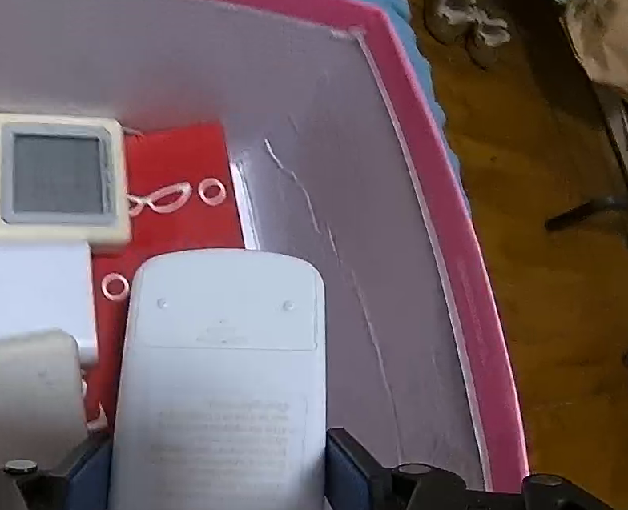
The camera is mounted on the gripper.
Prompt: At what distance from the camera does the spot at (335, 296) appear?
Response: About 223 millimetres.

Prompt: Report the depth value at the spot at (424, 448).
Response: About 180 millimetres.

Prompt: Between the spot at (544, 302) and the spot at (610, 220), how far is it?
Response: About 443 millimetres.

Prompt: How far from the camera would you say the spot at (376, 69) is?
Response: About 210 millimetres.

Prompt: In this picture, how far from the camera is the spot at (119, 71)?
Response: About 201 millimetres.

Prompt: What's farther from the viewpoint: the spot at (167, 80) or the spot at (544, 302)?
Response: The spot at (544, 302).

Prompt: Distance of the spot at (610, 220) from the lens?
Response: About 1367 millimetres.

